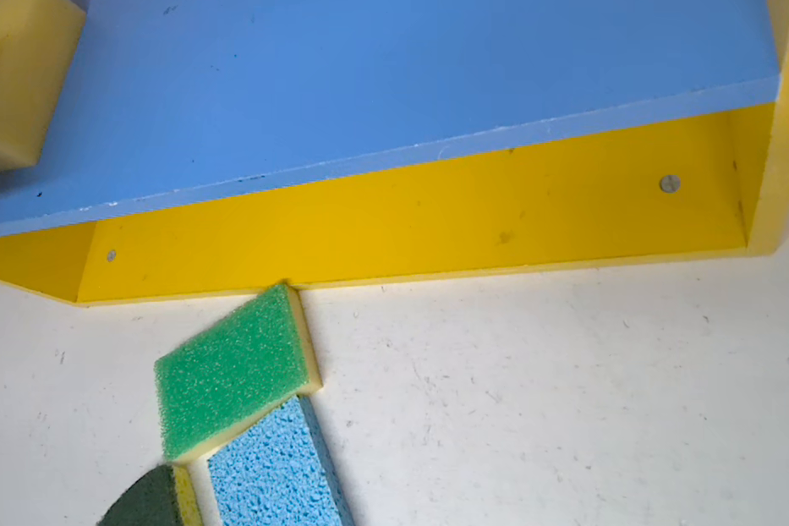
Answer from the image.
Rejecting the object shown lower in the frame, which of the green sponge at (x=227, y=378) or the shelved yellow sponge at (x=18, y=43) would be chosen? -> the shelved yellow sponge
Does nudging the green sponge at (x=227, y=378) on its right side, as the camera sees it, move it farther or closer, relative to the shelved yellow sponge at (x=18, y=43)? -> closer
